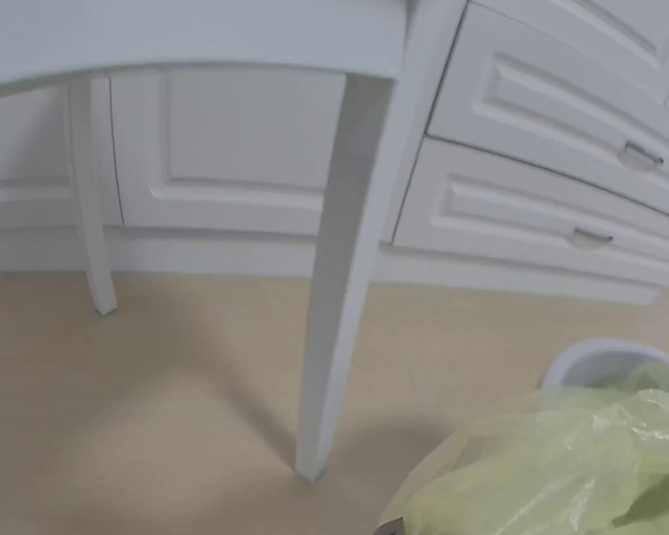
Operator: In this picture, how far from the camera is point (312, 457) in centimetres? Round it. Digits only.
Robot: 30
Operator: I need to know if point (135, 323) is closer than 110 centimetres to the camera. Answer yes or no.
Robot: Yes.
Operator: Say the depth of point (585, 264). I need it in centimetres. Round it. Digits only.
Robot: 65
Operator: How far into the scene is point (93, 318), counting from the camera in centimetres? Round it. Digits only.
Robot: 47
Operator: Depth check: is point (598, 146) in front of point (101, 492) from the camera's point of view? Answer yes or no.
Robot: No.
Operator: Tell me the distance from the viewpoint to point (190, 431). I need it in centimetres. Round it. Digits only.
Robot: 36
